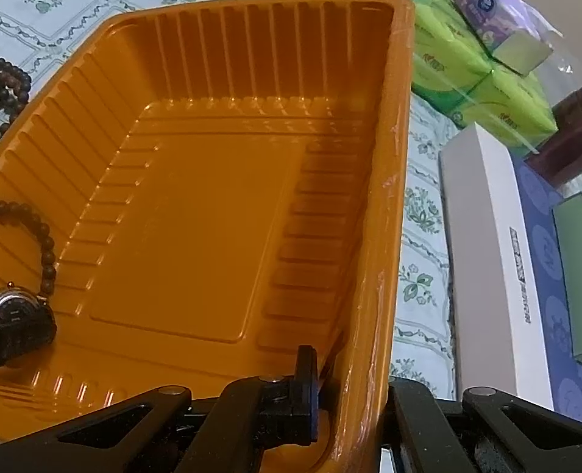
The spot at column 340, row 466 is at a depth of 8.6 cm.
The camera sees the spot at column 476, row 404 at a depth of 7.8 cm.
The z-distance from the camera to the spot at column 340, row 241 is 20.6 cm.
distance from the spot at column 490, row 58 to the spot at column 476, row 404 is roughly 52.5 cm
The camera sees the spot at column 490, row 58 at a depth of 49.0 cm.
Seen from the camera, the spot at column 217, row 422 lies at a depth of 7.7 cm.
